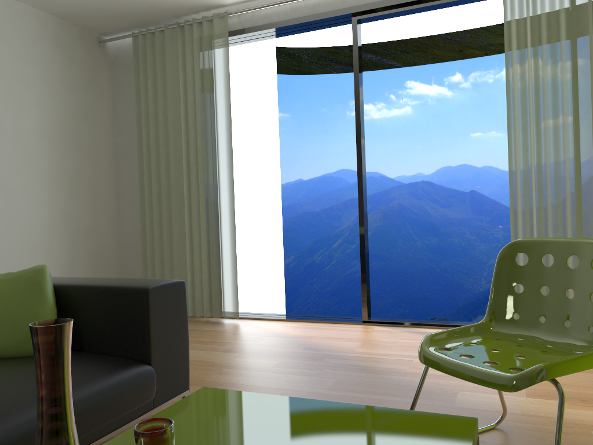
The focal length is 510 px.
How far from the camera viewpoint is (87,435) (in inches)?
64.7

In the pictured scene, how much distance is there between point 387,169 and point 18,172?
7.27 m

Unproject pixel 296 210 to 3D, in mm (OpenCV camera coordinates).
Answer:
(-6, -235, 10185)

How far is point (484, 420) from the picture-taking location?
6.90ft

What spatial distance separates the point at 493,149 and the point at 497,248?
181 cm

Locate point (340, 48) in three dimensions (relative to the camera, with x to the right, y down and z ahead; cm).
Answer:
(88, -345, 1019)

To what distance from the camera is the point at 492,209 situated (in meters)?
9.43

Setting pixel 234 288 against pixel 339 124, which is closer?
pixel 234 288

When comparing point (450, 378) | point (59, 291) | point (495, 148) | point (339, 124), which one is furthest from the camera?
point (339, 124)

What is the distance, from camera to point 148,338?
1942 millimetres

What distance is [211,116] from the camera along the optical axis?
4.38 metres

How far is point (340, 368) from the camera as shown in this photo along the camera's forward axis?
290cm

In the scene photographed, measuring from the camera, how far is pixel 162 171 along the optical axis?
4.57 m

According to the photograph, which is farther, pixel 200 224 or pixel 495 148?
pixel 495 148

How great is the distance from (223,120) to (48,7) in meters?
1.66

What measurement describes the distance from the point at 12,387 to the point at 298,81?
9.26 meters

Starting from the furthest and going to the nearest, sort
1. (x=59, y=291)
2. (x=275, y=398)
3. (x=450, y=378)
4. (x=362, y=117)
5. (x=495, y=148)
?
1. (x=495, y=148)
2. (x=362, y=117)
3. (x=450, y=378)
4. (x=59, y=291)
5. (x=275, y=398)

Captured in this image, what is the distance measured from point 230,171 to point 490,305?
9.26ft

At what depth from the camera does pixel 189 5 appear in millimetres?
4231

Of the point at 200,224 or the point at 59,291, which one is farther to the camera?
the point at 200,224

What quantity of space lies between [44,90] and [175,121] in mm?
1066

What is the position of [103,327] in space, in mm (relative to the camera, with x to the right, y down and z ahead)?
(-759, 412, 2024)

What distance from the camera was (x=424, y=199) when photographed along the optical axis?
32.4 ft
